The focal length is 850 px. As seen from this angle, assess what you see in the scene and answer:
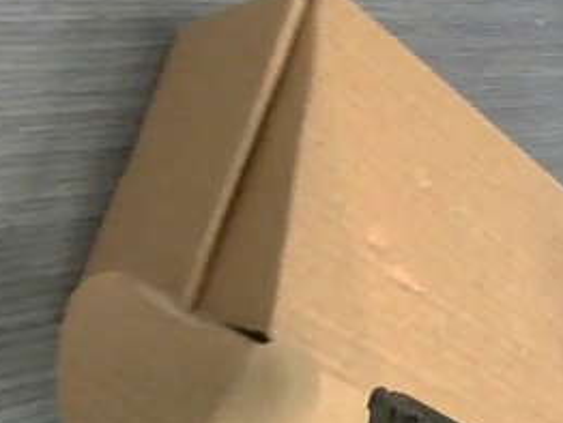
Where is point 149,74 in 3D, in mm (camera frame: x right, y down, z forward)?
(-37, -37, 233)

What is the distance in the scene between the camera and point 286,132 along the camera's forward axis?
183 millimetres

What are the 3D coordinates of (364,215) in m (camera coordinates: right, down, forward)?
(0.017, 0.001, 0.189)

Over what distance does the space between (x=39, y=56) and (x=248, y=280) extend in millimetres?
87

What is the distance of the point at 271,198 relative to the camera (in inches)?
6.95

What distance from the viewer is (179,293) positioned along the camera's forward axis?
0.175 m

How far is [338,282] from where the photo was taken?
0.178 metres

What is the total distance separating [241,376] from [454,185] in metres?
0.084

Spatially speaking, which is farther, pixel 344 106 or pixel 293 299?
pixel 344 106

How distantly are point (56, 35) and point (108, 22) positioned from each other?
1.6 centimetres

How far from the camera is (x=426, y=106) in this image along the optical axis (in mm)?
215

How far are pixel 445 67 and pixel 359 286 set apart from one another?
0.489ft

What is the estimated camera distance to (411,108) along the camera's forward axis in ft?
0.690

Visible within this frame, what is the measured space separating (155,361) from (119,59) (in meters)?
0.096

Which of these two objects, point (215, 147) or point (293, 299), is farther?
point (215, 147)

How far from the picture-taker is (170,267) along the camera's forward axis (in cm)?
18.3

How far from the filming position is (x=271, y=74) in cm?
19.1

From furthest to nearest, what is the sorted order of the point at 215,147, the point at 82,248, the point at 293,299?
the point at 82,248 → the point at 215,147 → the point at 293,299

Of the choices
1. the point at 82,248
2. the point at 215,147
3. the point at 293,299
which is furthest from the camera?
the point at 82,248

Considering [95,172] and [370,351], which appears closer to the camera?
[370,351]

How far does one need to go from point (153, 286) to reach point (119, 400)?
0.027 meters

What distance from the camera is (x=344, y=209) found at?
18.5 cm

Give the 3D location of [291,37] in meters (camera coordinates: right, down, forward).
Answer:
(0.001, -0.038, 0.195)
